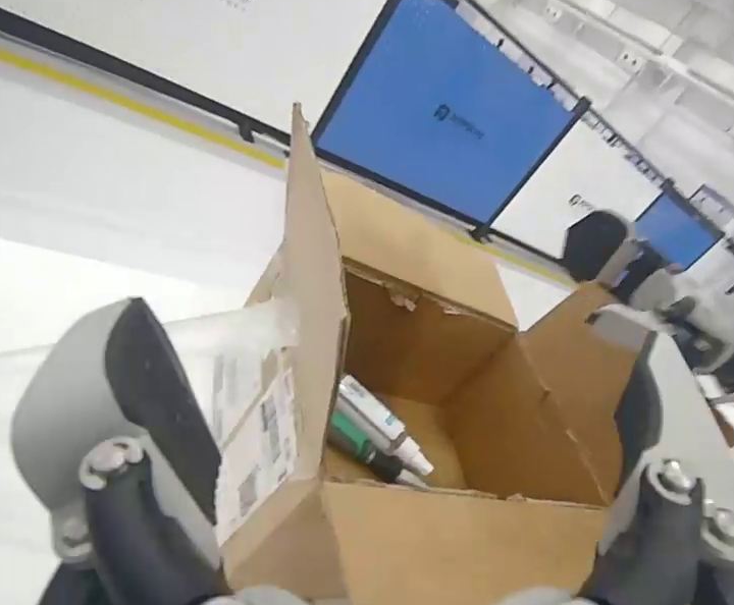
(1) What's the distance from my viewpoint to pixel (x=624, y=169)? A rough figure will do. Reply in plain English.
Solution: Its depth is about 3.7 m.
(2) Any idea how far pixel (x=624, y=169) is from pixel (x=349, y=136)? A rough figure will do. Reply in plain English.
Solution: Somewhere around 2.3 m.
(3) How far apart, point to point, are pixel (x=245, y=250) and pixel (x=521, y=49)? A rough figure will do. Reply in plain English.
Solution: Around 2.0 m.
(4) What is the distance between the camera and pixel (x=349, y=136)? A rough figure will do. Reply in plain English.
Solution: 2.8 m, roughly.
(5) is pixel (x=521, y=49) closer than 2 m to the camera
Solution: No
